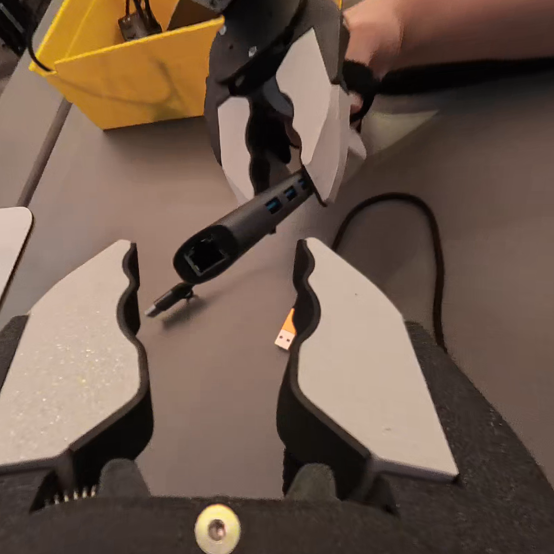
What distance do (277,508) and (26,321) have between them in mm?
68

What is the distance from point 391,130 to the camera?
33.7 cm

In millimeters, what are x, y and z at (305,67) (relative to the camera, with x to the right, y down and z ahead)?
(12, -108, 194)

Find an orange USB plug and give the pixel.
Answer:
[286,336]

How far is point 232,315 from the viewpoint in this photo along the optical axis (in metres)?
0.301

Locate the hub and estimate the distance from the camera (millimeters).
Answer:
(230,231), 120 millimeters

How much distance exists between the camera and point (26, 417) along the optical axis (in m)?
0.061

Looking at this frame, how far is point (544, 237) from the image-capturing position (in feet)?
0.900

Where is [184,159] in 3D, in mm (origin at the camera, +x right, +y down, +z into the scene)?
(-101, -125, 382)

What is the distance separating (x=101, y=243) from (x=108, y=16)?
12.06 inches

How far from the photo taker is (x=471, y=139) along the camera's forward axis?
316 mm

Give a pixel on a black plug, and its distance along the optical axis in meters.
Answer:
[169, 301], 0.301 meters

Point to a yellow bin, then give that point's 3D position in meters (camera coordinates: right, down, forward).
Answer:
[162,71], at (-0.113, -0.198, 0.342)

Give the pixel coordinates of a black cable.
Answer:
[440, 256]

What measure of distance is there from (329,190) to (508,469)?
0.136 m

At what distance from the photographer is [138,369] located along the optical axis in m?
0.074

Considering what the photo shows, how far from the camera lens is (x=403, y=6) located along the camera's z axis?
26.9 centimetres

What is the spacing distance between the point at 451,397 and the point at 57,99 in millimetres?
611

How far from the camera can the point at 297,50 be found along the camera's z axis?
0.653 ft
